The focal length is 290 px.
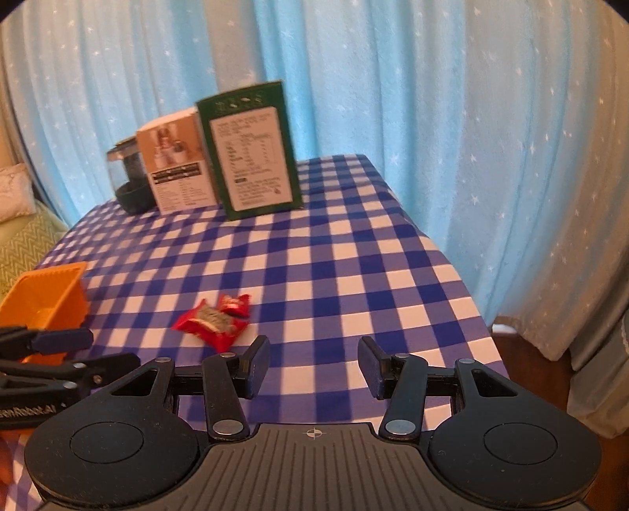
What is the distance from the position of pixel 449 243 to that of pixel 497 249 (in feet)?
0.493

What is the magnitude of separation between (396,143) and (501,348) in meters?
0.912

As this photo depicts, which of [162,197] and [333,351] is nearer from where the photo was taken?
[333,351]

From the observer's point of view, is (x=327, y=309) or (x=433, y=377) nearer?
(x=433, y=377)

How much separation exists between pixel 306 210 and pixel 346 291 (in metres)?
0.190

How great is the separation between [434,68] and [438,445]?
0.710 m

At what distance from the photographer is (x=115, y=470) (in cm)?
3.7

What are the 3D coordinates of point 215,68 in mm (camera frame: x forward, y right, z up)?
(536, -230, 475)

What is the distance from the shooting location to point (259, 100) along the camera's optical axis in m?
0.349

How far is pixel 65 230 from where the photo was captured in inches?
42.14

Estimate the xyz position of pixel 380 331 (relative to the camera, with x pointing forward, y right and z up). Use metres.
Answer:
(0.267, 0.062, -0.055)

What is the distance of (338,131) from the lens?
2.094 ft

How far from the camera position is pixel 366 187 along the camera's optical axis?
49.2cm

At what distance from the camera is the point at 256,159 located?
40.4cm

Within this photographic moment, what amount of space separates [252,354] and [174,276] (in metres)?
0.314

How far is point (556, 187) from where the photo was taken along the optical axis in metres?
0.596

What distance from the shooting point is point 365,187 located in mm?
493

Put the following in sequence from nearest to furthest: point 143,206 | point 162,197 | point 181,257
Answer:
point 181,257 → point 162,197 → point 143,206

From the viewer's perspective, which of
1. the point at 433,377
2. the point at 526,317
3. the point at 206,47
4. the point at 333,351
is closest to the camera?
the point at 433,377

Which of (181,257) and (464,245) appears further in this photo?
(464,245)

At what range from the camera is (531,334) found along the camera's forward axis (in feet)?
3.096

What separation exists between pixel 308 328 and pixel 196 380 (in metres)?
0.204

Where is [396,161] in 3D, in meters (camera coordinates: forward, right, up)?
(0.702, 0.212, 0.286)
